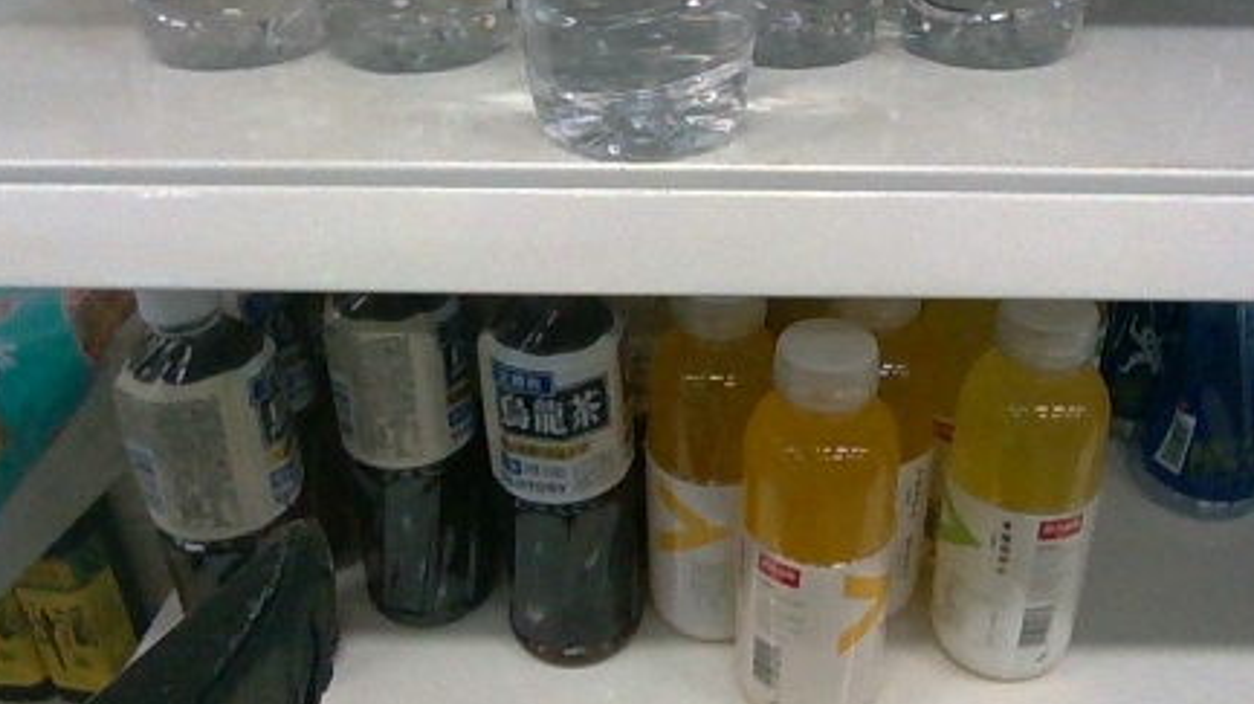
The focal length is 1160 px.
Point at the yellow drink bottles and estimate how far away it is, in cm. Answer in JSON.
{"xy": [818, 528], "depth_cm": 45.5}
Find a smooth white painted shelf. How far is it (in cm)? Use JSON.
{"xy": [705, 195], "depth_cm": 30.8}
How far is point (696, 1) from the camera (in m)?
0.30
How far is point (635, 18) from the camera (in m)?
0.30
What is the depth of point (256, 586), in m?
0.09
